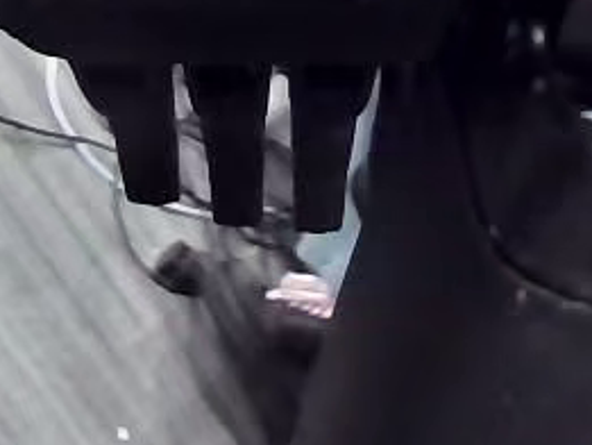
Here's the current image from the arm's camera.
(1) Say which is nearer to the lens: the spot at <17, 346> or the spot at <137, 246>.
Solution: spot at <17, 346>
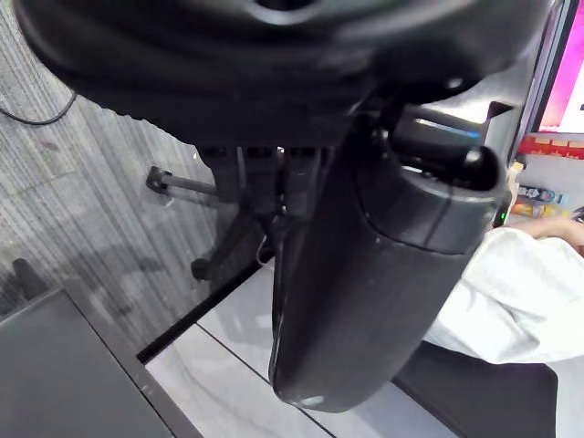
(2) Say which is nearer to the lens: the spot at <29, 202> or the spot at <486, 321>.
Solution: spot at <486, 321>
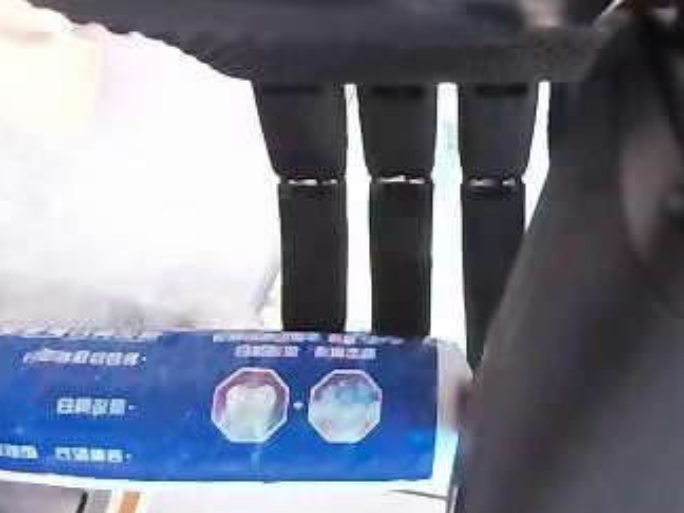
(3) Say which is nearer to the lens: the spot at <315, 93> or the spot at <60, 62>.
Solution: spot at <315, 93>
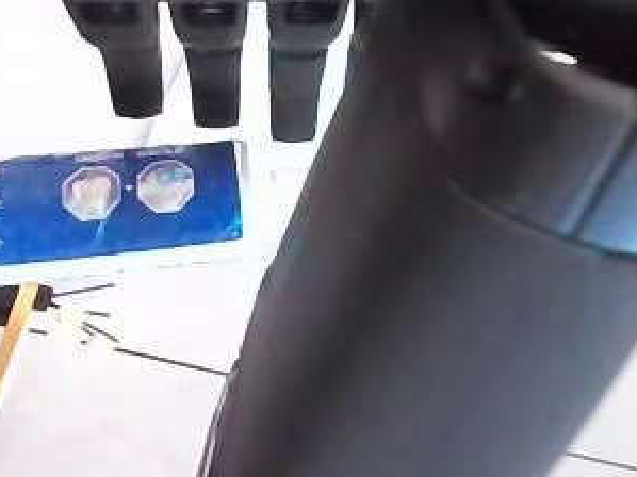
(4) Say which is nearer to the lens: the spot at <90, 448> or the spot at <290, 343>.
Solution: spot at <290, 343>
